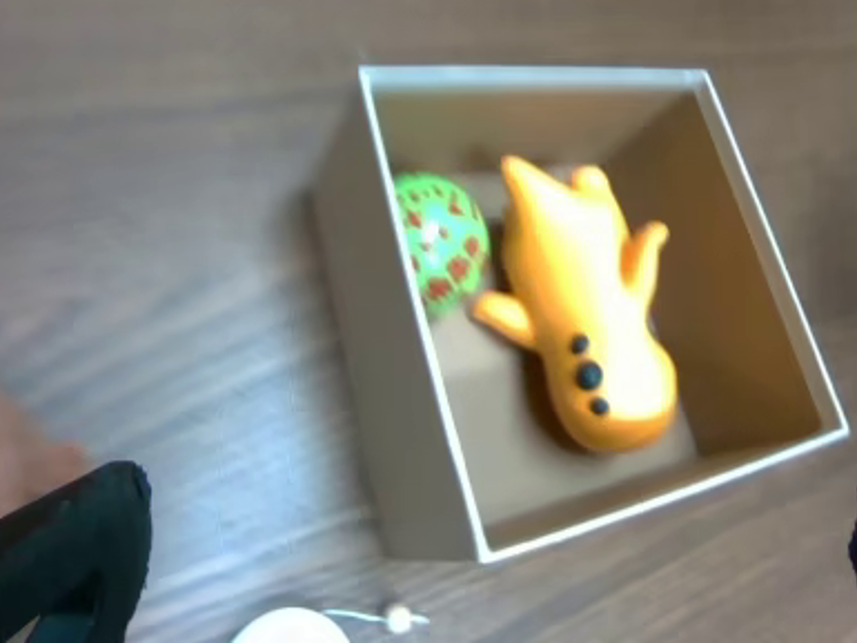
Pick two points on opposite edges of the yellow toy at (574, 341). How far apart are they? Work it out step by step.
Actual size ≈ 12.2 cm
Edges: (566, 187), (580, 442)
Size in pixels = √((580 - 566)² + (442 - 187)²) = 255 px
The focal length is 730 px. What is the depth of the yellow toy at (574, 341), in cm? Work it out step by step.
Distance from the camera = focal length × actual size / size in pixels = 730 × 12.2 / 255 = 34.9 cm
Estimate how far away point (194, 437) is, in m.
0.303
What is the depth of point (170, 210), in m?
0.333
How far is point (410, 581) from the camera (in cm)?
31.7
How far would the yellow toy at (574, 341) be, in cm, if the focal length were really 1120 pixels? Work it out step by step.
Distance from the camera = focal length × actual size / size in pixels = 1120 × 12.2 / 255 = 53.6 cm
